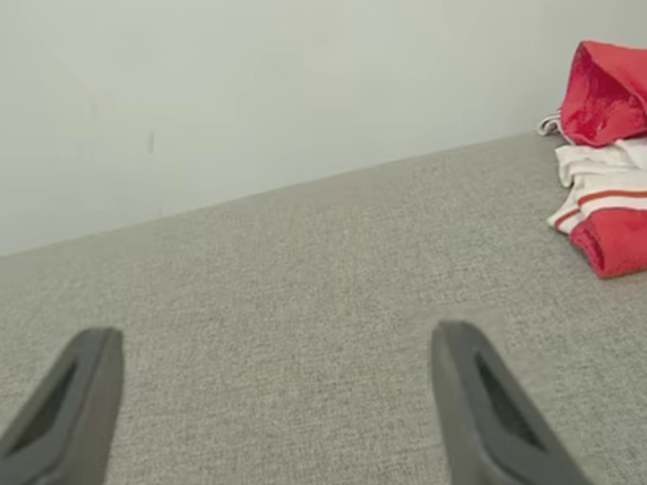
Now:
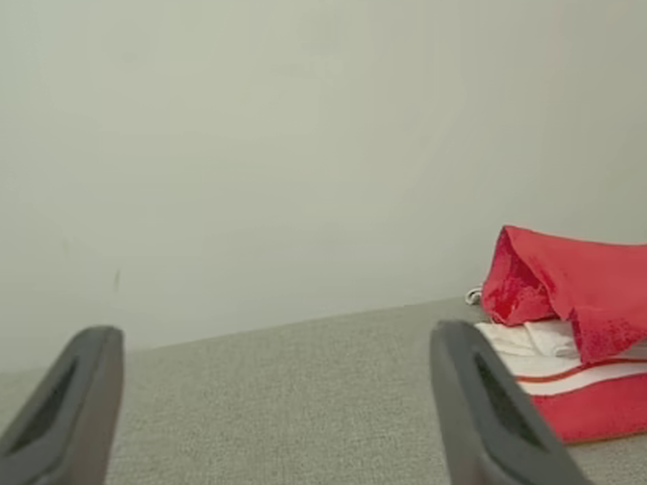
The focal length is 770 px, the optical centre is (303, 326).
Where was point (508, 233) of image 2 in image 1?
[587, 49]
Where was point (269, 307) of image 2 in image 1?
[311, 165]
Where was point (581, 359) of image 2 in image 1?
out of view
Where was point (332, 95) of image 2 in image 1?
out of view
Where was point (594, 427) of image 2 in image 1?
out of view
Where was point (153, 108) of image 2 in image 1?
out of view
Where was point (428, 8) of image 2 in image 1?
out of view
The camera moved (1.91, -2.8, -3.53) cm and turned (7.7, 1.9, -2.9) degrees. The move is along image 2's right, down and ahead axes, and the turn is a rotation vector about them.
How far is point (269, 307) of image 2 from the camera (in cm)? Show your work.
In image 1: (311, 165)
Lens distortion: small
With the camera's turn undone = (311, 165) rotated by (-7.7, -1.9, 2.9) degrees = (291, 271)
Parallax in y = 271 − 307 = -36 px
Pixels from centre = 271 − 326 = -55 px
Depth = (focal length × move down − pixels from centre × move ahead) / parallax = (770 × (-2.8) − (-55) × (-3.53)) / (-36) = (-2156 − 194.15) / (-36) = -2350.15 / (-36) = 65.3 cm
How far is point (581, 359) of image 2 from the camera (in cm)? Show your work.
In image 1: out of view, so can't triangulate
Depth by eye ≈ 34.2 cm
